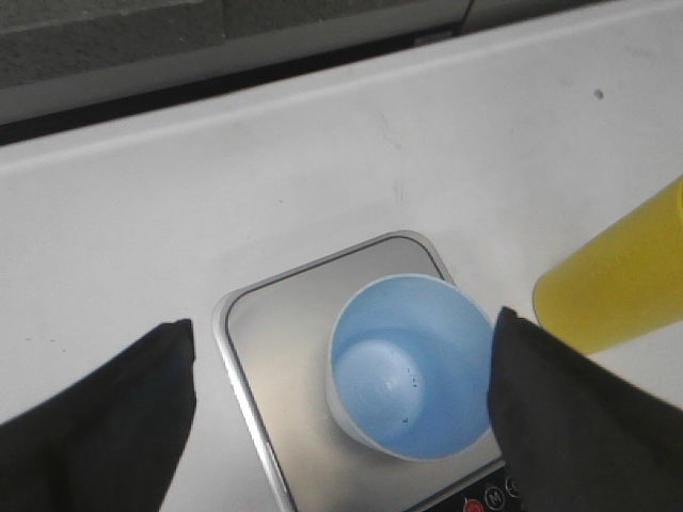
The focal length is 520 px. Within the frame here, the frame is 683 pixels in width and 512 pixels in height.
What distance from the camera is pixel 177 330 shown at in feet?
0.342

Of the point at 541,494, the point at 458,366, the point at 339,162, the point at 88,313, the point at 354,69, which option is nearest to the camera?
the point at 541,494

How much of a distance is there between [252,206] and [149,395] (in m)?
0.275

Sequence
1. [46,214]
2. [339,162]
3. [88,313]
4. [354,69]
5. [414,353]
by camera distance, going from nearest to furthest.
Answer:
[414,353] → [88,313] → [46,214] → [339,162] → [354,69]

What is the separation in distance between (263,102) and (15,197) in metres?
0.177

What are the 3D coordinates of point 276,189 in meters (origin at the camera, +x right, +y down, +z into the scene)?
(-0.046, -0.030, 0.367)

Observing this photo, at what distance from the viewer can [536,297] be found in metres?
0.361

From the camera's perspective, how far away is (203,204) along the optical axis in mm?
354

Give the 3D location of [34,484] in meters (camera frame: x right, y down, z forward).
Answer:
(-0.036, 0.029, 0.061)

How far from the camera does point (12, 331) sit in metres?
0.302

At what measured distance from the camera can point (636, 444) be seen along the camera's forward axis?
68 mm

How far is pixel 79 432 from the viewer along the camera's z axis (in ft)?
0.226

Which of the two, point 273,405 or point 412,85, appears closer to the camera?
point 273,405

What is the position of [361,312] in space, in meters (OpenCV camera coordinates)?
(0.009, 0.037, 0.240)

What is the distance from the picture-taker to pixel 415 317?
239 millimetres

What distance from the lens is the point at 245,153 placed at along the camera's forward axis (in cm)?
37.6

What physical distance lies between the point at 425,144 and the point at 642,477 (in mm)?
355

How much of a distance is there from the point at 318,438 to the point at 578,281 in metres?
0.174

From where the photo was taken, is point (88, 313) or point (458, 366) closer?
point (458, 366)

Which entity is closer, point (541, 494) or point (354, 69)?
point (541, 494)

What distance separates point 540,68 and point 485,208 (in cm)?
15.9

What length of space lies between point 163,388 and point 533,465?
0.218 ft

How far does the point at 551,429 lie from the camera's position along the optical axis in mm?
87
